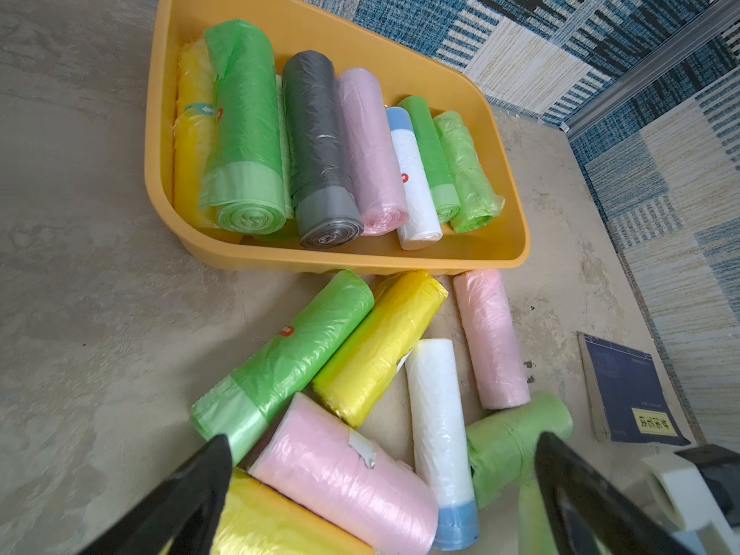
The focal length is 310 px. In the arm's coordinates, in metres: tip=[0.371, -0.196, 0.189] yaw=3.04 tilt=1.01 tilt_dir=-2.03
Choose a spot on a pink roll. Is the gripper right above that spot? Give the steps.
Pink roll: pixel (318, 461)
Where the gripper would land: (290, 437)
Error right in the picture ≈ 0.018 m
Error up in the picture ≈ -0.013 m
Picture right, in the arm's axes = (cos(yaw), sin(yaw)) = (cos(3.04), sin(3.04)) = (-0.995, 0.101)
Picture up, in the arm's axes = (-sin(yaw), cos(yaw)) = (-0.101, -0.995)
Move = error right × picture right + error up × picture up = 0.018 × (-0.995, 0.101) + (-0.013) × (-0.101, -0.995) = (-0.017, 0.015) m
New position = tip + move = (0.371, -0.196) + (-0.017, 0.015) = (0.354, -0.181) m
Distance to move = √((-0.017)² + 0.015²) = 0.023 m
Lined up (within 0.02 m)? 0.023 ≥ 0.02, so no
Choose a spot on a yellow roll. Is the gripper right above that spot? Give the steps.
Yellow roll: pixel (352, 382)
Where the gripper would land: (290, 437)
Error right in the picture ≈ 0.041 m
Error up in the picture ≈ 0.032 m
Picture right, in the arm's axes = (cos(yaw), sin(yaw)) = (cos(3.04), sin(3.04)) = (-0.995, 0.101)
Picture up, in the arm's axes = (-sin(yaw), cos(yaw)) = (-0.101, -0.995)
Move = error right × picture right + error up × picture up = 0.041 × (-0.995, 0.101) + 0.032 × (-0.101, -0.995) = (-0.044, -0.028) m
New position = tip + move = (0.371, -0.196) + (-0.044, -0.028) = (0.327, -0.224) m
Distance to move = √((-0.044)² + (-0.028)²) = 0.052 m
Lined up (within 0.02 m)? 0.052 ≥ 0.02, so no
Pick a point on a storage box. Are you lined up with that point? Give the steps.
Storage box: pixel (299, 27)
Where the gripper would land: (290, 437)
Error right in the picture ≈ -0.038 m, after correcting for the viewing angle (in raw pixels, the point is right of the landing spot)
Error up in the picture ≈ 0.330 m
Picture right, in the arm's axes = (cos(yaw), sin(yaw)) = (cos(3.04), sin(3.04)) = (-0.995, 0.101)
Picture up, in the arm's axes = (-sin(yaw), cos(yaw)) = (-0.101, -0.995)
Move = error right × picture right + error up × picture up = -0.038 × (-0.995, 0.101) + 0.330 × (-0.101, -0.995) = (0.004, -0.332) m
New position = tip + move = (0.371, -0.196) + (0.004, -0.332) = (0.375, -0.528) m
Distance to move = √(0.004² + (-0.332)²) = 0.332 m
Lined up (within 0.02 m)? 0.332 ≥ 0.02, so no
